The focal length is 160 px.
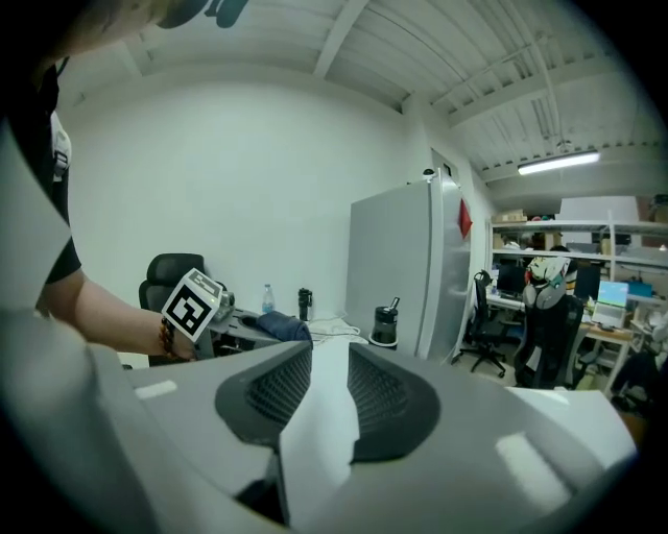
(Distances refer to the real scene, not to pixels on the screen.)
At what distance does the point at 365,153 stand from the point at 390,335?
4.059ft

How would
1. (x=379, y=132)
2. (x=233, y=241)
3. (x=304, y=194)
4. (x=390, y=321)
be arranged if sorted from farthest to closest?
(x=379, y=132), (x=304, y=194), (x=233, y=241), (x=390, y=321)

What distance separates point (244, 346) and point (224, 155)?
3.482ft

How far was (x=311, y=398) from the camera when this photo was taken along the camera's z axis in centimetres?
13.6

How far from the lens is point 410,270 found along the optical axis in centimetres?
59.6

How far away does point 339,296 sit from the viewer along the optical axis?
3.432 ft

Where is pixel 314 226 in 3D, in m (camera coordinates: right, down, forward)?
(-0.112, -0.240, 0.953)

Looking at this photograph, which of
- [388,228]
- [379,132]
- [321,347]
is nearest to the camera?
[321,347]

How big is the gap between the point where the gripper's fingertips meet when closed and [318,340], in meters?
0.66

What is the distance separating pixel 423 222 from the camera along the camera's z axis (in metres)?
0.55

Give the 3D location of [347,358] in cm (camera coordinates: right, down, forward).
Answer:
(2.1, 13.8, 21.4)

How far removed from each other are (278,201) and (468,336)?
9.228ft

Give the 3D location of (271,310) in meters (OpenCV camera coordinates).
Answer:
(-0.358, 0.263, 0.874)

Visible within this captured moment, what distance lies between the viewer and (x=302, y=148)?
2.886 ft

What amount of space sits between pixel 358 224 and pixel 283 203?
45.8 centimetres

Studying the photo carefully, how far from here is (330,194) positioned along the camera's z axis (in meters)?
0.97

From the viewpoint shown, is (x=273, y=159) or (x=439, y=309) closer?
(x=439, y=309)

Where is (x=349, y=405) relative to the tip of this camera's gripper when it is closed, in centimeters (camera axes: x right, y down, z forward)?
(2.4, 9.1, 2.4)

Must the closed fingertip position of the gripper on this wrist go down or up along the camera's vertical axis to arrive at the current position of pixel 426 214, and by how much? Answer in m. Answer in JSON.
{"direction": "up", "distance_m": 0.249}

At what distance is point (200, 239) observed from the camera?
718 mm

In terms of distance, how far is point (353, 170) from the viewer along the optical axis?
3.351 ft

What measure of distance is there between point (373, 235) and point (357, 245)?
0.418 feet

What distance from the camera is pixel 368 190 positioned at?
3.533ft

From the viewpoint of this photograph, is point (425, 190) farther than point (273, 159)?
No

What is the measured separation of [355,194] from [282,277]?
0.74 meters

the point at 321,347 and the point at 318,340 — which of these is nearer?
the point at 321,347

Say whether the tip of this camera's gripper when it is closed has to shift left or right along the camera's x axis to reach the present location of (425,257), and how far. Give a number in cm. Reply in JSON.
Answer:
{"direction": "right", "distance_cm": 35.5}
